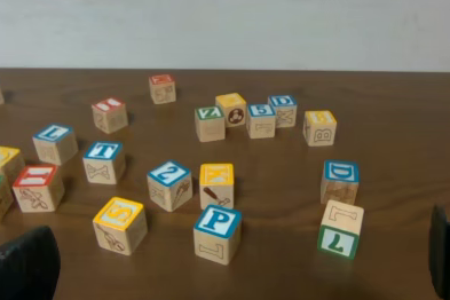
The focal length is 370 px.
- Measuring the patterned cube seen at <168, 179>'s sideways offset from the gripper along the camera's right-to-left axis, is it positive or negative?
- Positive
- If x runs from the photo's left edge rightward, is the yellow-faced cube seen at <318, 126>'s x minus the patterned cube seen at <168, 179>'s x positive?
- Yes
